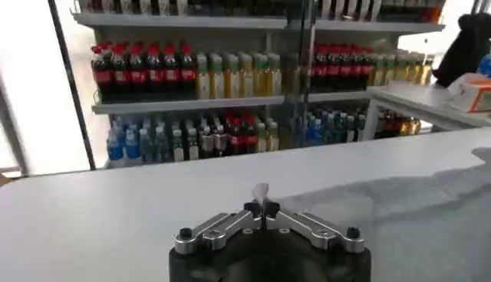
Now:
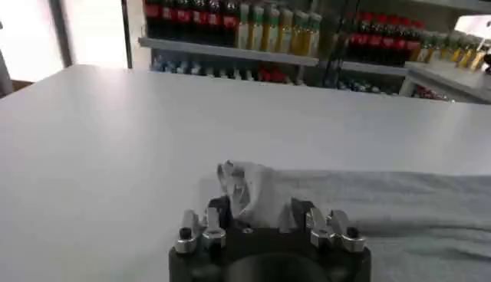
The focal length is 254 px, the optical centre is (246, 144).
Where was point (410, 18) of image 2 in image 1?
[360, 45]
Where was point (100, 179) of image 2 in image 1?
out of view
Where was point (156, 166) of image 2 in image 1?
out of view
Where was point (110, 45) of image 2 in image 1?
[62, 111]
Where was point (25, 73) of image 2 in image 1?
out of view
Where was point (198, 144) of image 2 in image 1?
out of view
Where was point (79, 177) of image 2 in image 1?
out of view
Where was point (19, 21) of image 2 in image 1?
out of view
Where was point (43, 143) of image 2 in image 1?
out of view
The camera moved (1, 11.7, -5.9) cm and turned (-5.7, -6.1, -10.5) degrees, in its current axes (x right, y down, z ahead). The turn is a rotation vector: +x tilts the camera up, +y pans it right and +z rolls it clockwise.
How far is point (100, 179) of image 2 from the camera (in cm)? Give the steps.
Same point in image 1: out of view, so can't triangulate
Estimated depth ~ 21.9 cm
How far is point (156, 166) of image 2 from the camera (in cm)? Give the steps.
Same point in image 1: out of view, so can't triangulate
Estimated depth ~ 24.3 cm
